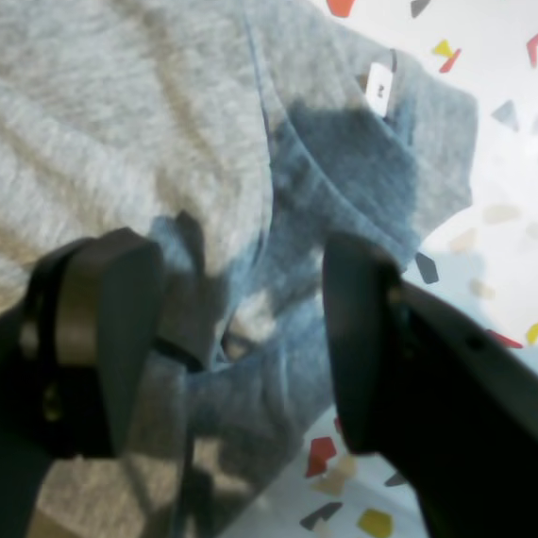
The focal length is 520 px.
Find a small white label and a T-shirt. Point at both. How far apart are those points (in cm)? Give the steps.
Small white label: at (379, 89), depth ≈ 17.3 cm
T-shirt: at (18, 130), depth ≈ 16.1 cm
Offset in the image plane ≈ 11.7 cm
Depth offset = 17.3 − 16.1 = 1.2 cm
Distance = √(offset in the image plane² + depth offset²) = √(11.7² + 1.2²) = 11.8 cm
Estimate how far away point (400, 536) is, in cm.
19.4
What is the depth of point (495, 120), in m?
0.182
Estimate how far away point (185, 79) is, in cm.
16.2
